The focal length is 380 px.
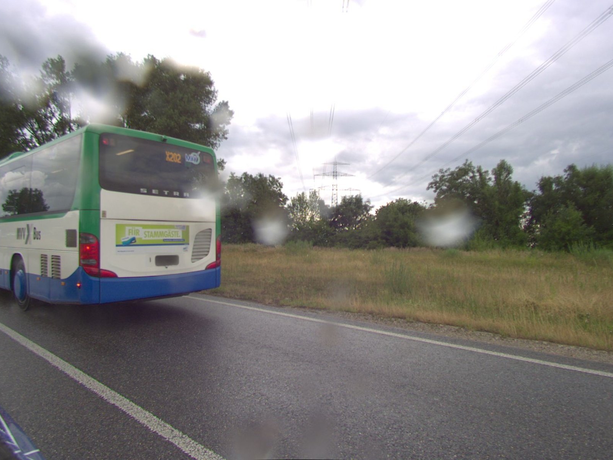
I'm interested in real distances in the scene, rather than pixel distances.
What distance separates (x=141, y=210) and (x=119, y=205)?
285mm

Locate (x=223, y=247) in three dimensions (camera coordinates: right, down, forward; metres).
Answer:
(-1.27, 0.25, 5.85)

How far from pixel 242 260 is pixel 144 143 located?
2295 millimetres

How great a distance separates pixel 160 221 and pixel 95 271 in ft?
3.72

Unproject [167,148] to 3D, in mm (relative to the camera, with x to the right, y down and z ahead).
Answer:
(-2560, -1459, 7002)

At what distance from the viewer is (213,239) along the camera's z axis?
5671 millimetres

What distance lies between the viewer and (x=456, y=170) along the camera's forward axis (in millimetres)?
40565

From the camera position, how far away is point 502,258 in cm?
2290

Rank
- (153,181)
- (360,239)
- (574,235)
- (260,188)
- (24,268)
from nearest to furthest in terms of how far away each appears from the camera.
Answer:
(153,181) → (260,188) → (24,268) → (574,235) → (360,239)

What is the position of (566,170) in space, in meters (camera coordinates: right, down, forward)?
(25.84, -5.71, 38.25)

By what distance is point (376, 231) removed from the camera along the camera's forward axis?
3825 centimetres

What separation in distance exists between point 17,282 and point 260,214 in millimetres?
5063

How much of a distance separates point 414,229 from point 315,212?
532 inches

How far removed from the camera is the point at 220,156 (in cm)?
691

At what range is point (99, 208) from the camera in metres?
4.99

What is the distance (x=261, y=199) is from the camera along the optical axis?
256 inches

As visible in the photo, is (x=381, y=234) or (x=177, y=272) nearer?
(x=177, y=272)

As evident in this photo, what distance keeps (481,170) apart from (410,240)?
1311 centimetres

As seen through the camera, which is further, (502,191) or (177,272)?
(502,191)

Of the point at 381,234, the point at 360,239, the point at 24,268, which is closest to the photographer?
the point at 24,268

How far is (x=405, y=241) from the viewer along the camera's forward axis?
3649cm

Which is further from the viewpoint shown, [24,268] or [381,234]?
[381,234]

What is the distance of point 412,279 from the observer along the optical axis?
37.3 feet
